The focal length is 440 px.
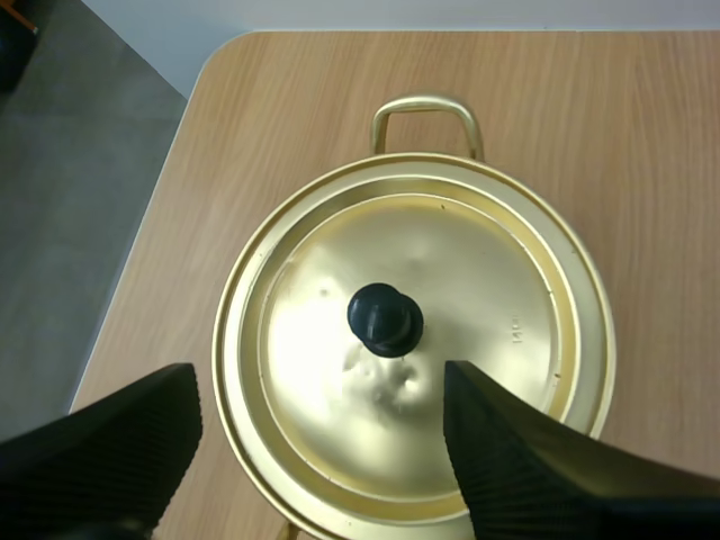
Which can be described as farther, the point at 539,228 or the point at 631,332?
the point at 631,332

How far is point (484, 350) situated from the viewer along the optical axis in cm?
17.6

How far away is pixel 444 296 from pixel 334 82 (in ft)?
0.71

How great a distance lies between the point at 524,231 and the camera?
0.19 meters

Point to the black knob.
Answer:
(385, 318)

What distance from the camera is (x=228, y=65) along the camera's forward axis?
1.192 feet

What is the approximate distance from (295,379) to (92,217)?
4.904 ft

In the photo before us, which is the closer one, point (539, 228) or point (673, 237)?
point (539, 228)

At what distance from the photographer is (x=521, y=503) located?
0.229 feet

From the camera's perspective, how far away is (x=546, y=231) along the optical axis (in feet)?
0.59

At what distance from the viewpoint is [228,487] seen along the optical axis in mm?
260

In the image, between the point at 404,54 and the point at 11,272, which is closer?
the point at 404,54

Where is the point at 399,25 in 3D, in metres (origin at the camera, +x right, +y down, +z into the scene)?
(0.024, -0.180, 0.321)

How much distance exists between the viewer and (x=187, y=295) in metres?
0.31

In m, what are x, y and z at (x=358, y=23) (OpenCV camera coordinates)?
(-0.007, -0.187, 0.330)

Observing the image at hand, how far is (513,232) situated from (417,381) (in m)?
0.07

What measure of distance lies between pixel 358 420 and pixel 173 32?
1.269 ft

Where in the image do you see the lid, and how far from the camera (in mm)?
(450, 293), 186 mm

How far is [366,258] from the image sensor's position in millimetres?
201
